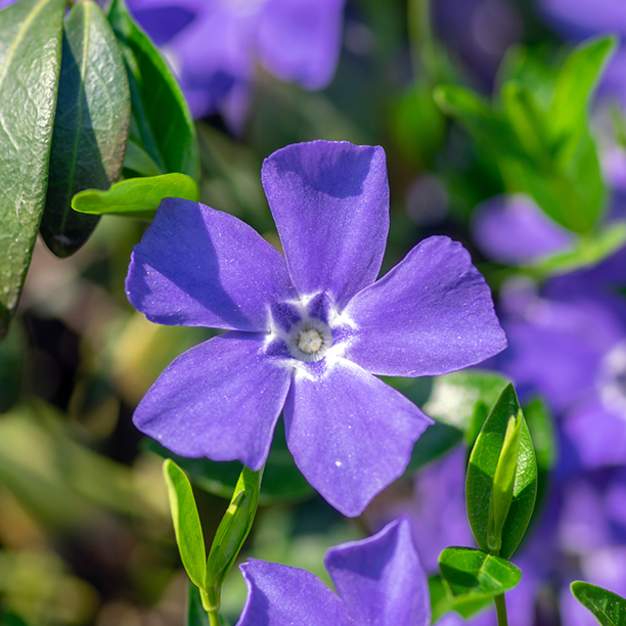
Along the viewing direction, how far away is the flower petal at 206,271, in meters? Approximately 0.090 m.
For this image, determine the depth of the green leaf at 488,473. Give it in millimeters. Approximately 86 mm.
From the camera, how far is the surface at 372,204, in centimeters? Its depth is about 8.9 cm.
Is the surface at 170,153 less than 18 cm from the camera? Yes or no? yes
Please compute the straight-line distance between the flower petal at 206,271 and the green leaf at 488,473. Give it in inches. Roughly 1.1 in.
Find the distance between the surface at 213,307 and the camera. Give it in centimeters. Depth: 9.1 cm.
